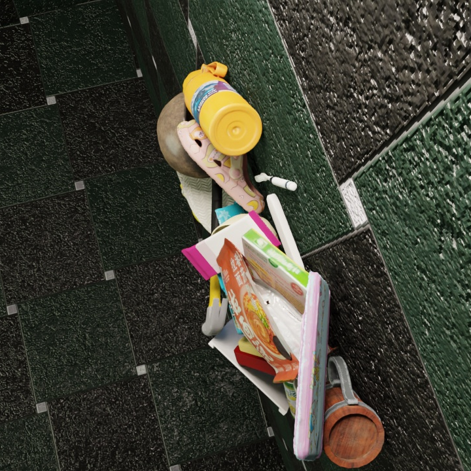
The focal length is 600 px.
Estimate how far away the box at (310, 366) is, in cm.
73.5
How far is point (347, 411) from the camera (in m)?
0.754
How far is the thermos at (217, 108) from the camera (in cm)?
91.5
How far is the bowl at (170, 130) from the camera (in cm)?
110.8
